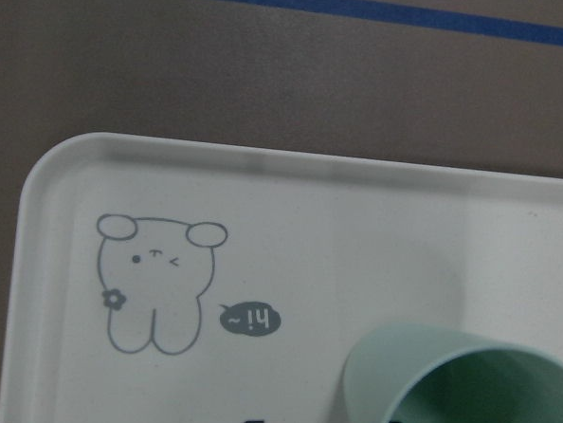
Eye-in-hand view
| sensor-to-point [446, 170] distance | 22 centimeters |
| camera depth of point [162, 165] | 21 centimeters |
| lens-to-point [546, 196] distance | 22 centimeters |
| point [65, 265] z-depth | 21 centimeters |
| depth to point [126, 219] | 21 centimeters |
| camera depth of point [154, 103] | 22 centimeters |
